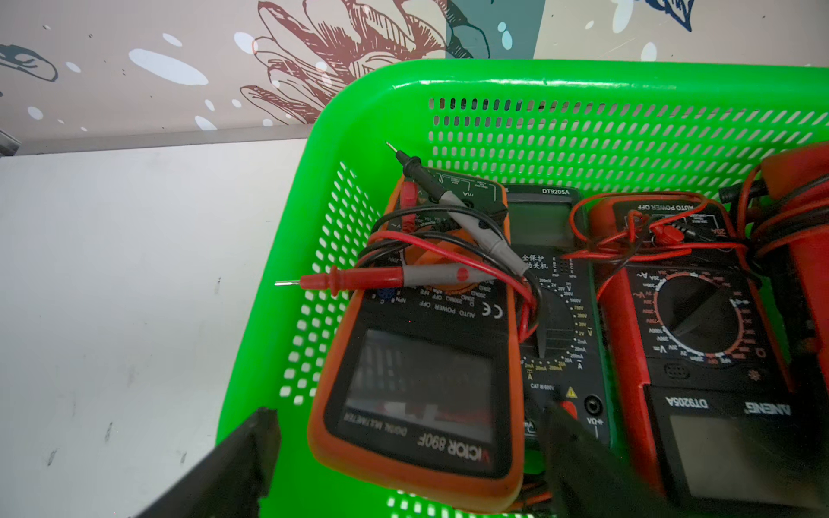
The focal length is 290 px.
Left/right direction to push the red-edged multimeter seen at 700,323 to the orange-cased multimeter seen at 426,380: left.
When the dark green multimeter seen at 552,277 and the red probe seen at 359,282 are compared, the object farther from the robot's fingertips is the dark green multimeter.
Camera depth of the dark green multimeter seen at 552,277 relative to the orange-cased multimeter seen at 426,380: farther.
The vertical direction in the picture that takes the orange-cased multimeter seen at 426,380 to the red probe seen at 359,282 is up.
